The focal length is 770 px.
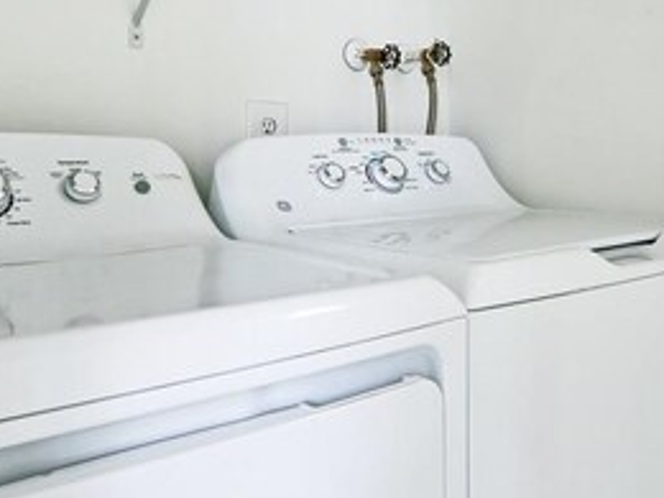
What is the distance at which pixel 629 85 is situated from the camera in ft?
5.12

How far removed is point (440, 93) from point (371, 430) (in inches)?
52.6

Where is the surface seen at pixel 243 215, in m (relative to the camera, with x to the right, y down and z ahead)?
(-0.15, -0.07, 1.44)

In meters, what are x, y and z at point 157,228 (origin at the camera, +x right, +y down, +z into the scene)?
(-0.28, -0.04, 1.36)

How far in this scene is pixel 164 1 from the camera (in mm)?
1594

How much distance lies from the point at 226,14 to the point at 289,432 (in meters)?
1.11

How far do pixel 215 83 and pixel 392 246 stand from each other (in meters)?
0.68

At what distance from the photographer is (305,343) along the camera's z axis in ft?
2.72

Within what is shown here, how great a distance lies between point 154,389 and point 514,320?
47 centimetres

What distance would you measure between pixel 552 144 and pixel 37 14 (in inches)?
43.2

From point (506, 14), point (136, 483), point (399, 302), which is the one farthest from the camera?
point (506, 14)

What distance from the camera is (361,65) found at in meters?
1.87

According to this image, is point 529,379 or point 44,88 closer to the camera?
point 529,379

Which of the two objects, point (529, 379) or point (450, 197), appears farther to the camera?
point (450, 197)

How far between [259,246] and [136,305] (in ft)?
1.56

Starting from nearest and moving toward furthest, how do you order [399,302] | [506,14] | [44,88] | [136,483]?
[136,483] → [399,302] → [44,88] → [506,14]

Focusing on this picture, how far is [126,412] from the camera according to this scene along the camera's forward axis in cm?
74

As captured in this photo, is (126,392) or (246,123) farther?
(246,123)

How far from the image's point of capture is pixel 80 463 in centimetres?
75

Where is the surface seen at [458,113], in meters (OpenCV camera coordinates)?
(0.34, -0.36, 2.00)

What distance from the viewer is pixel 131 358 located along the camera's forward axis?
740 mm

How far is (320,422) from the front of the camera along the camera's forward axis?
0.83 meters

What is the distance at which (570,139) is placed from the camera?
1.70 meters
